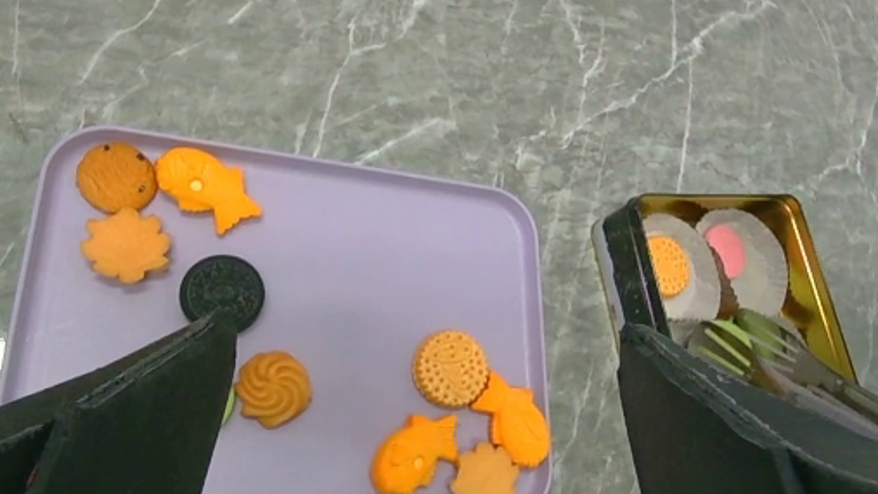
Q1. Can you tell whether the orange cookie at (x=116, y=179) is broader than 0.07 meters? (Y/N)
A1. N.

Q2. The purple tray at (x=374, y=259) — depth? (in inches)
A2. 17.1 inches.

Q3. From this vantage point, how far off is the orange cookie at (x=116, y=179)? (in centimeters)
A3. 37.8 centimeters.

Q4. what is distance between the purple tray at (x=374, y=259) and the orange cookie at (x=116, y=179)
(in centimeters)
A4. 15.7 centimeters.

